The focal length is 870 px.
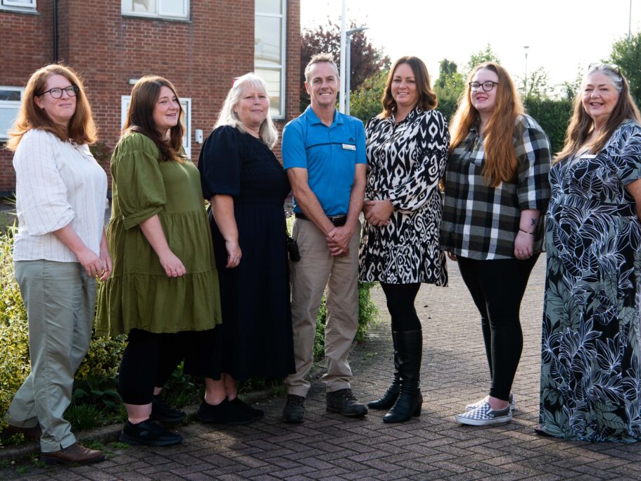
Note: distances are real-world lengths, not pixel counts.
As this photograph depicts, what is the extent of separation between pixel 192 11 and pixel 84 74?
314 centimetres

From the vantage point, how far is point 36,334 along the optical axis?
448cm

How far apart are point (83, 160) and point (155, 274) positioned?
0.74 meters

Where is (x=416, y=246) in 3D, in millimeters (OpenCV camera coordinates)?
(591, 39, 5375)

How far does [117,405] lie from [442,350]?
3065 millimetres

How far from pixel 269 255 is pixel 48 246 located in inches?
55.1

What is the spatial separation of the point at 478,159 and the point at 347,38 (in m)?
26.5

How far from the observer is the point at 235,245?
5136 millimetres

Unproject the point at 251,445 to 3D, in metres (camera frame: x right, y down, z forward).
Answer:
(-0.39, 1.17, 4.98)

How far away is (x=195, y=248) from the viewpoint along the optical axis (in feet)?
16.3

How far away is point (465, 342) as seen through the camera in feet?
25.5

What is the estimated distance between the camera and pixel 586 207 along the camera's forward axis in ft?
16.3

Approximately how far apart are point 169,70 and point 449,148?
57.9ft

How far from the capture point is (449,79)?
189 ft

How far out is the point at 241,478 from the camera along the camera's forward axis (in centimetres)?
443

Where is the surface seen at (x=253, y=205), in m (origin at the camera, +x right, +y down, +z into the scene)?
(-0.41, -0.21, 5.29)

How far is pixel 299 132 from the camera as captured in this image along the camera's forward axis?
213 inches

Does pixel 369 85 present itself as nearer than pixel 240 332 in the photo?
No

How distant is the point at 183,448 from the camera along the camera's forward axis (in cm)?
493

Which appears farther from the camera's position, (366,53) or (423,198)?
(366,53)

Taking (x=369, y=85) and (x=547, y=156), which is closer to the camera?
(x=547, y=156)
